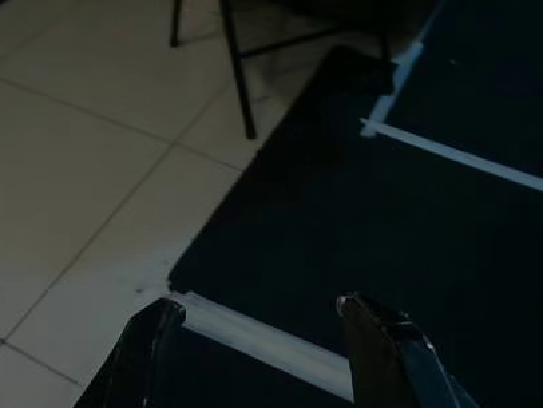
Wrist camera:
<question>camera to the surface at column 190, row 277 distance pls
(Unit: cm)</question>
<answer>95.0 cm</answer>
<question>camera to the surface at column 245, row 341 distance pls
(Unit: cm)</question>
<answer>87.0 cm</answer>
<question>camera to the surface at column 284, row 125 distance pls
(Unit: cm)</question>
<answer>126.4 cm</answer>
